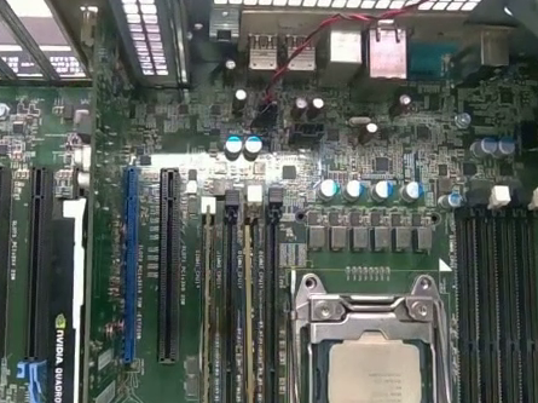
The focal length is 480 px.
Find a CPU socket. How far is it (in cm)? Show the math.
Pixel: (375, 376)
Endpoints: (296, 373), (450, 373)
Span in the image = 450 − 296 = 154 px
Physical span ≈ 7.3 cm
Distance from the camera = focal length × physical span / span in the image = 480 × 7.3 / 154 = 22.8 cm
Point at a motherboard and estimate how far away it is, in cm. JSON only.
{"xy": [217, 264], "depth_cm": 22.9}
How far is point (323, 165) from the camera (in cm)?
23.5
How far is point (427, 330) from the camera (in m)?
0.22
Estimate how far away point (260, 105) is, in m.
0.23
